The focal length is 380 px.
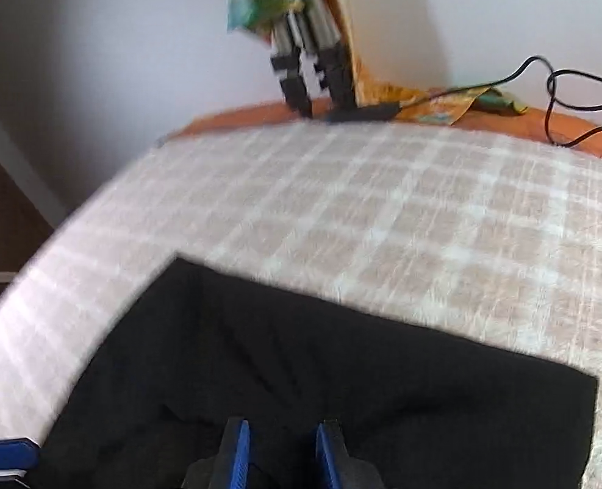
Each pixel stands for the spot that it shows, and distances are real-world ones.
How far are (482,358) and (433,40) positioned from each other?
0.994 feet

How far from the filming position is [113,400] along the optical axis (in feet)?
0.530

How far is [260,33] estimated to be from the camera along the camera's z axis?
32.9 centimetres

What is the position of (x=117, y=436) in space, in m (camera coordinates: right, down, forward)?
(-0.089, 0.089, 0.148)

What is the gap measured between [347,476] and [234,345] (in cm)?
10.0

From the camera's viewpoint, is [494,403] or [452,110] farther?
[452,110]

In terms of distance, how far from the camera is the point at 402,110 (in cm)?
33.6

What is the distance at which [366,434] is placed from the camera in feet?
0.393

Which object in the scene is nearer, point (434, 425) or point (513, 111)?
point (434, 425)

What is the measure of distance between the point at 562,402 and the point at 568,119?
0.918 feet

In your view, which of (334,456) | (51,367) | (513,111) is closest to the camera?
(334,456)

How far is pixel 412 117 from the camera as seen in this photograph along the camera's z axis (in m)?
0.324

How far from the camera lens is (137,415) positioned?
15.3 centimetres

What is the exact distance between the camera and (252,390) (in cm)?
14.8

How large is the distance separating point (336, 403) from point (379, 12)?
0.349 m

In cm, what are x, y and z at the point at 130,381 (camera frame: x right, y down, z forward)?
(-8.7, 6.7, 16.6)

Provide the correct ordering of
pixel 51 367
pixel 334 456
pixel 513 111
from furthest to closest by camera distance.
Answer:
pixel 513 111 > pixel 51 367 > pixel 334 456

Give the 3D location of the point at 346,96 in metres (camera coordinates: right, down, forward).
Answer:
(0.046, -0.149, 0.352)

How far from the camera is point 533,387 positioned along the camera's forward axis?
0.371 feet

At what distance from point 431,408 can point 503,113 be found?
29.0 cm

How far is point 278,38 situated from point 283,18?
0.88 inches

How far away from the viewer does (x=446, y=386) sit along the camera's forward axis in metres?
0.122

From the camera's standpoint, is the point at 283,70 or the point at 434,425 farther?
the point at 283,70
